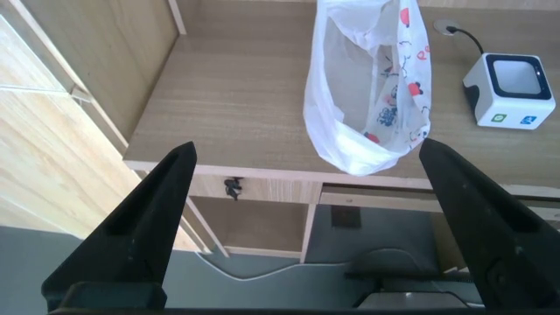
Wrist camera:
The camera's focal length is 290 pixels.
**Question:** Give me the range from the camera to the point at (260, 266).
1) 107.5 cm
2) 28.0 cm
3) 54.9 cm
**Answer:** 1

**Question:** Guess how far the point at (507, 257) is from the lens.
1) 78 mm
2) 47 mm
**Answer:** 1

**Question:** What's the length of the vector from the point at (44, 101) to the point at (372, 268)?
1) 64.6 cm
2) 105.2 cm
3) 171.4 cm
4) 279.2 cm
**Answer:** 2

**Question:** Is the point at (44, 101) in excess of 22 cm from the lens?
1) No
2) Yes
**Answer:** 2

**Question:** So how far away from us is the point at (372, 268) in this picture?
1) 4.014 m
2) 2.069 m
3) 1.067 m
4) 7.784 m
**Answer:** 3

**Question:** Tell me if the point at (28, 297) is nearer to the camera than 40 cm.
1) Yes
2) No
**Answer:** 2

